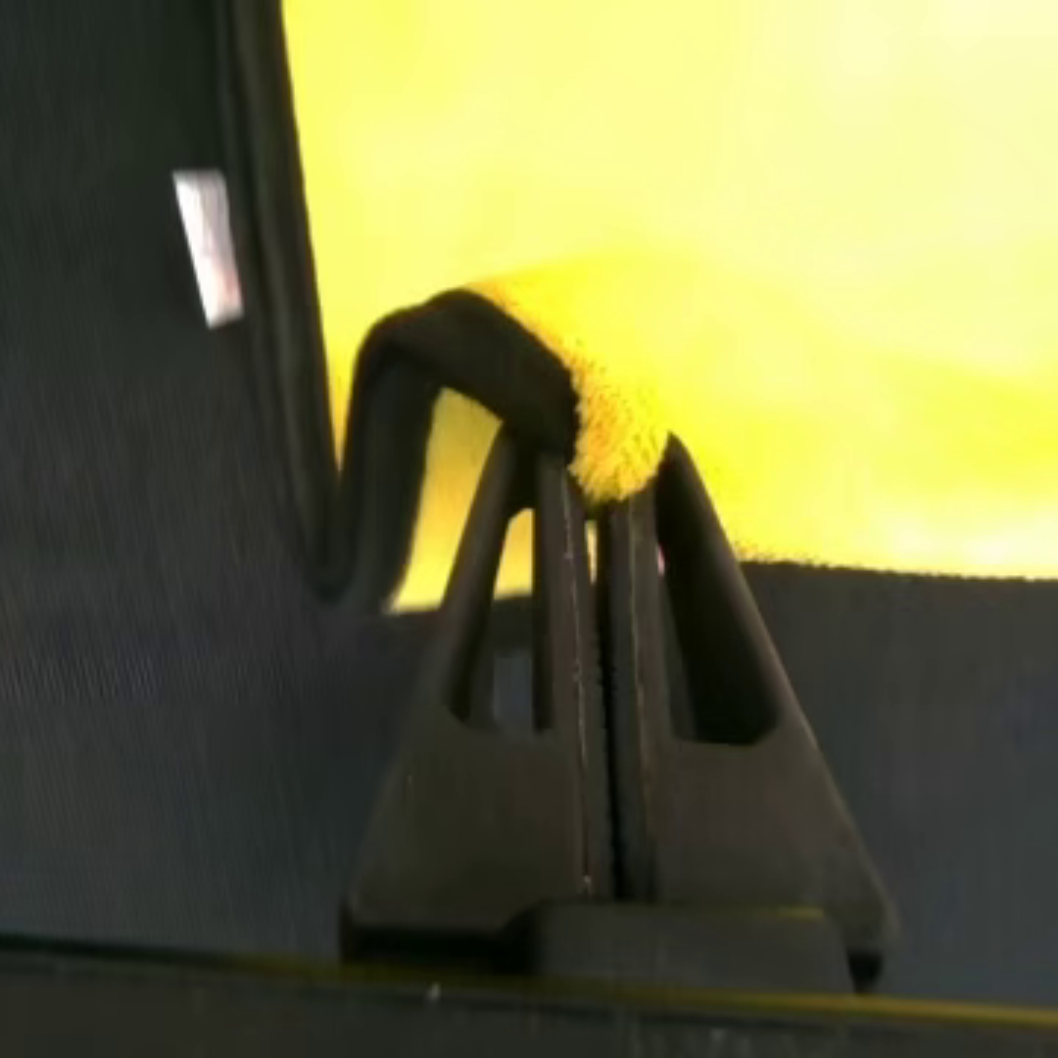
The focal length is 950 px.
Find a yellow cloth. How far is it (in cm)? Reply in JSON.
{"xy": [915, 245], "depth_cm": 23.4}
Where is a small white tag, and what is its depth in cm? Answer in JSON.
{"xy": [195, 180], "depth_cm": 17.6}
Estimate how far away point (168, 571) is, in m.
0.180
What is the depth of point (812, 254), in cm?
22.5
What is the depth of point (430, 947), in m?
0.073
